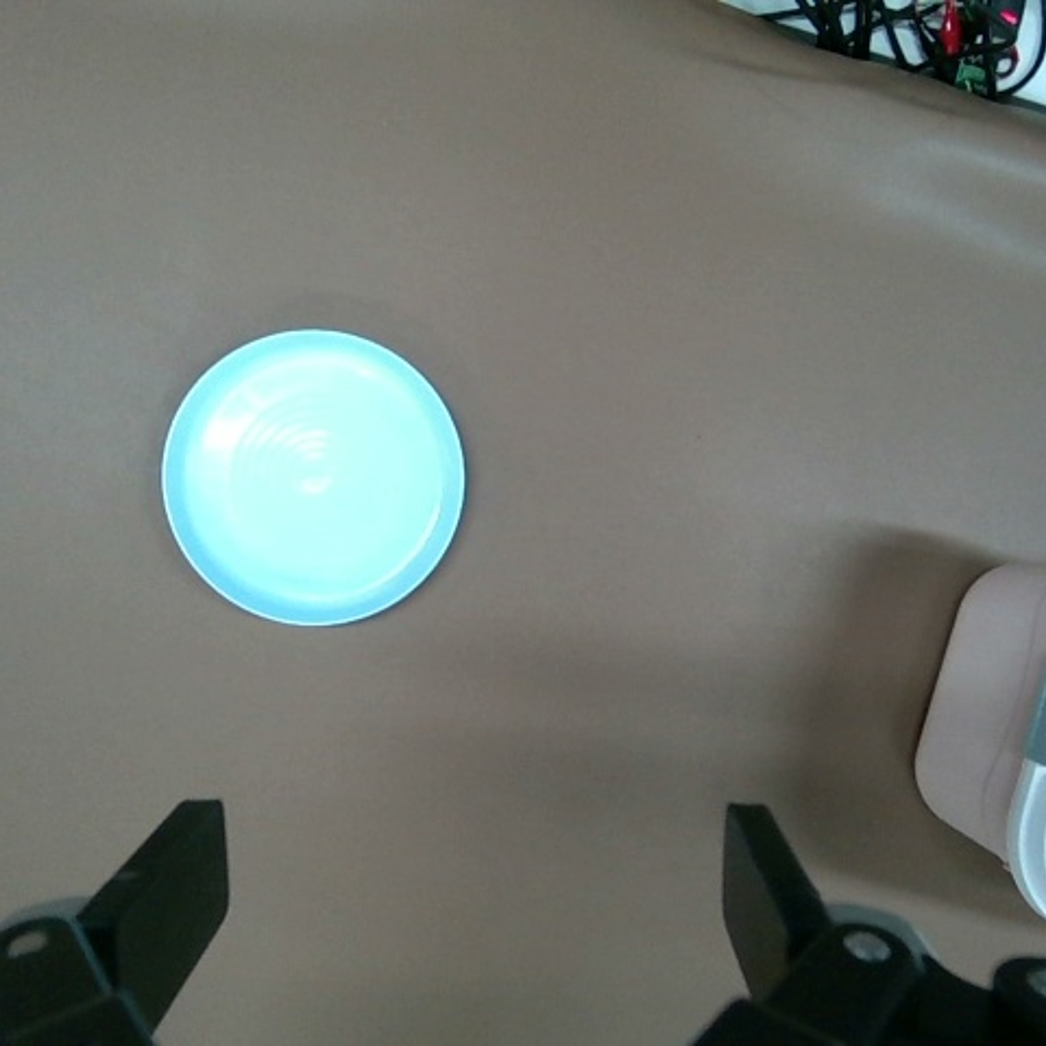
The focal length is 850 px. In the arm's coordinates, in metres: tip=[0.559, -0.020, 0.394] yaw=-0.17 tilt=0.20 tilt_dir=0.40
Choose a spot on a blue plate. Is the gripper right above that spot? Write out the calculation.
Blue plate: pixel (314, 452)
Going straight down, the gripper lands at: (413, 639)
Gap right in the image ~ -0.061 m
Gap up in the image ~ 0.123 m
Image right, in the arm's axes = (cos(yaw), sin(yaw)) = (cos(-0.17), sin(-0.17)) = (0.986, -0.169)
Image up, in the arm's axes = (-sin(yaw), cos(yaw)) = (0.169, 0.986)
Move = gap right * image right + gap up * image up = -0.061 * (0.986, -0.169) + 0.123 * (0.169, 0.986) = (-0.039, 0.132) m
Target = tip + move = (0.559, -0.020) + (-0.039, 0.132) = (0.520, 0.112) m
Distance to move = sqrt((-0.039)**2 + 0.132**2) = 0.138 m
Lined up (within 0.02 m)? 0.138 >= 0.02, so no
